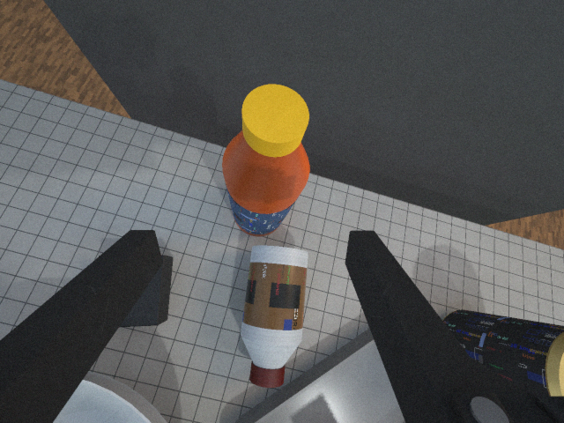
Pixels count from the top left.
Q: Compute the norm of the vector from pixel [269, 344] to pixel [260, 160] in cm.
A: 15.0 centimetres
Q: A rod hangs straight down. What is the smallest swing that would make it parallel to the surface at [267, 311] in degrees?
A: 73°
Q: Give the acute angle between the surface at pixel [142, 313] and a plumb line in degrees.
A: 90°
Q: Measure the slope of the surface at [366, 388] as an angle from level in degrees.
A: 0°
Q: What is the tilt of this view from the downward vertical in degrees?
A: 16°
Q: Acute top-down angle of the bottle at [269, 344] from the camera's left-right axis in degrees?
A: 84°
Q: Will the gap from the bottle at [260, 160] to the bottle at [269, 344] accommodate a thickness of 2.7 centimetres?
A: No
